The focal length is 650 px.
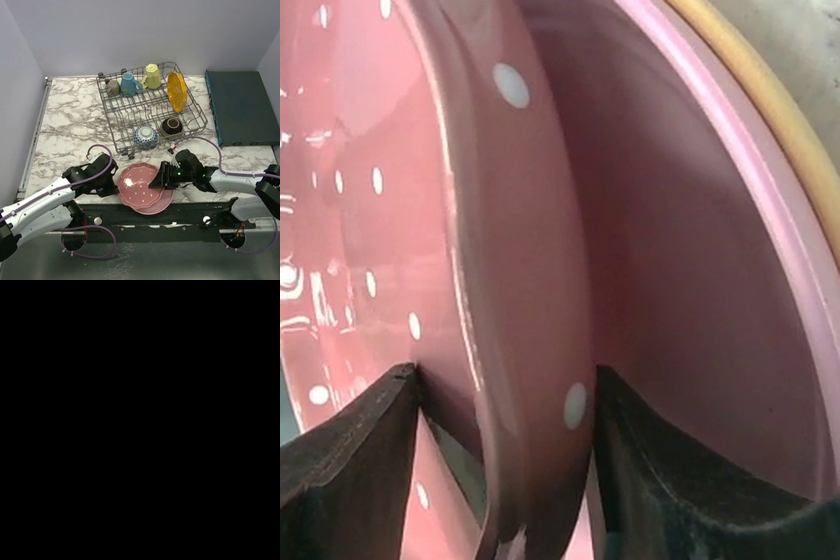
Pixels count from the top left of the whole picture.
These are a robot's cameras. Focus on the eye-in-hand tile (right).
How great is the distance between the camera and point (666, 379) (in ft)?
0.493

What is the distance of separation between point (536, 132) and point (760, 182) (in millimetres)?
37

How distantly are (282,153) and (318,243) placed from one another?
3.3 centimetres

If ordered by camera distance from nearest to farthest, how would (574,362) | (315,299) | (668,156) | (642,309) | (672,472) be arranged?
(672,472) < (574,362) < (668,156) < (642,309) < (315,299)

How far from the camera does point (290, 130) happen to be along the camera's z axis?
0.215m

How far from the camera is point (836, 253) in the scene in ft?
0.294

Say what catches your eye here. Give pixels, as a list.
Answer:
- plate [413, 145]

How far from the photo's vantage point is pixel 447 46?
0.314ft

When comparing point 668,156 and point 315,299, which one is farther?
point 315,299

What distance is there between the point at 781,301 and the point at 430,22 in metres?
0.076

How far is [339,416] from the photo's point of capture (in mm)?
110

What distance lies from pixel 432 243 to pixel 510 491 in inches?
2.70

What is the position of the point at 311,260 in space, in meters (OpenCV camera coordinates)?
(-0.089, -0.007, 0.228)

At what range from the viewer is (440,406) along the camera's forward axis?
0.513 feet

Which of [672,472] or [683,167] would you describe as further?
[683,167]

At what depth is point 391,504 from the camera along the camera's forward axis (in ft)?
0.382

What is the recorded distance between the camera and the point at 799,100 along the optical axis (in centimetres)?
11.6

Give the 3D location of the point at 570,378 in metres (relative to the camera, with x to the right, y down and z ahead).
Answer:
(0.002, 0.016, 0.107)
